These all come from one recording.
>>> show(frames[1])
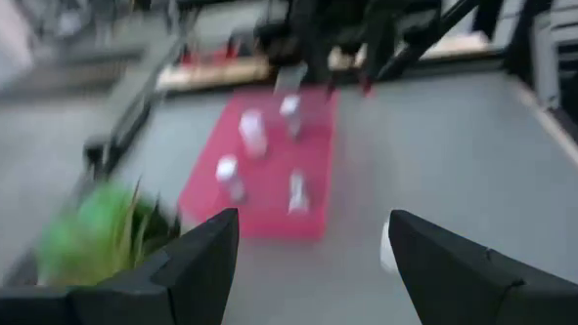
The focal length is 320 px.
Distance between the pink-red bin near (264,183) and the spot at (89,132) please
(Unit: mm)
2255 mm

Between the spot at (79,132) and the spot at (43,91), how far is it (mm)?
1015 mm

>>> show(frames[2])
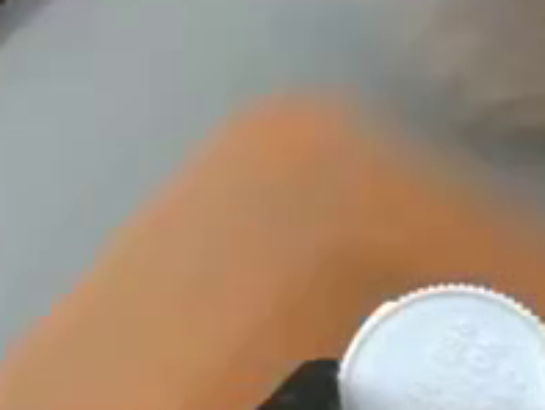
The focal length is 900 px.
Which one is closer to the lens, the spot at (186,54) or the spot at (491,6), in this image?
the spot at (491,6)

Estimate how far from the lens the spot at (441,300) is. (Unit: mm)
96 mm

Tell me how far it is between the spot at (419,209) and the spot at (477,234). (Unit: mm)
21 mm

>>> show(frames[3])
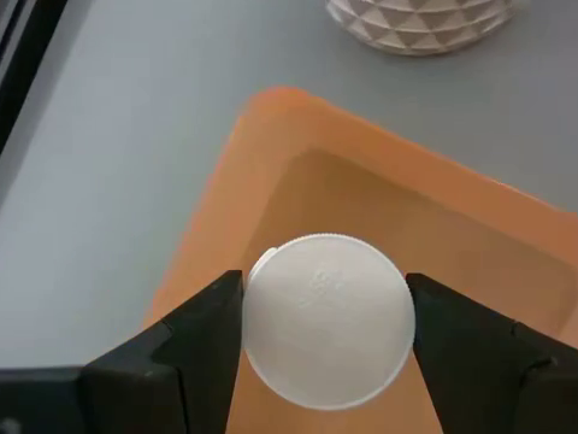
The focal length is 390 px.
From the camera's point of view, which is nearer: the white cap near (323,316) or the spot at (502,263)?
the white cap near (323,316)

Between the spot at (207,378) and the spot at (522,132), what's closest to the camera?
the spot at (207,378)

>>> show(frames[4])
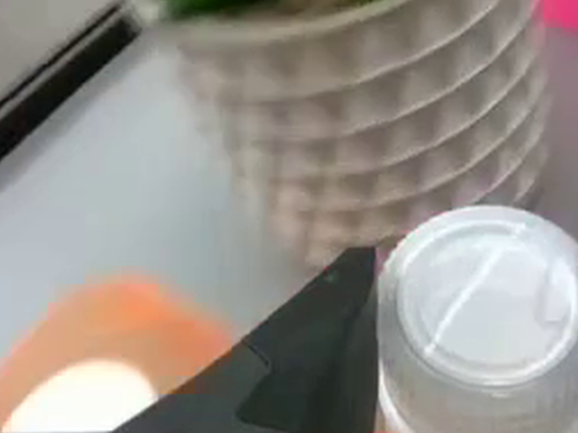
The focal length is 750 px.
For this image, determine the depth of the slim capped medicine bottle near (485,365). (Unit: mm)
91 mm

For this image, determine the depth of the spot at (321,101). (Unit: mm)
208 mm

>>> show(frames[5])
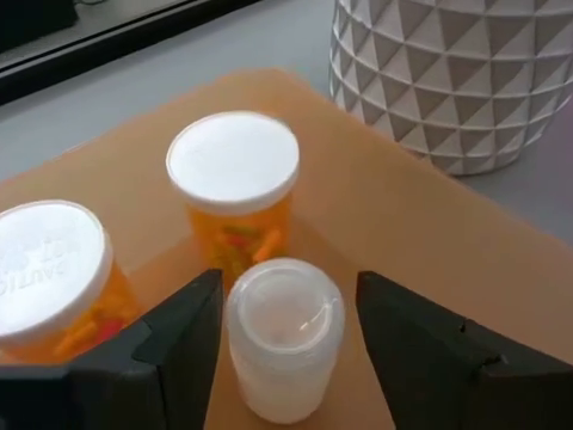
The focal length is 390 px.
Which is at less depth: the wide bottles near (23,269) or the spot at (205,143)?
the wide bottles near (23,269)

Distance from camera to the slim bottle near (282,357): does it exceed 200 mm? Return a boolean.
false

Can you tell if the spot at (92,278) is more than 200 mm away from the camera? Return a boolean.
false

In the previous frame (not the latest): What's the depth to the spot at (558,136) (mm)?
296 mm

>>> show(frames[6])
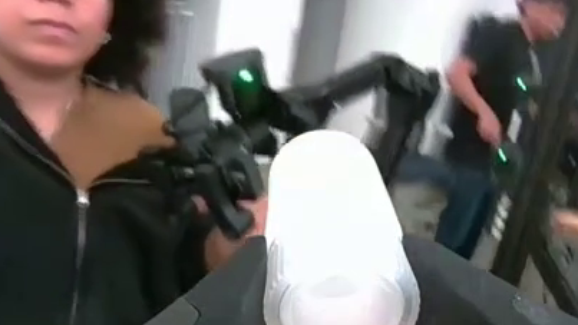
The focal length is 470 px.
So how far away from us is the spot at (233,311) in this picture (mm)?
69 mm

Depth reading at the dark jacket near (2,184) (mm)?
551 mm

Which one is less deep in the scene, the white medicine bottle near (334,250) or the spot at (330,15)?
the white medicine bottle near (334,250)

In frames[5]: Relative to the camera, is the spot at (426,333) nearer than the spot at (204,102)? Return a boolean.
true

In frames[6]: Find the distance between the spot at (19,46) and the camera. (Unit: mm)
554 mm

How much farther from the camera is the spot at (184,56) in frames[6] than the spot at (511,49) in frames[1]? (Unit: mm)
3238 mm

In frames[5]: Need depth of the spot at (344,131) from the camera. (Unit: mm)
239 mm

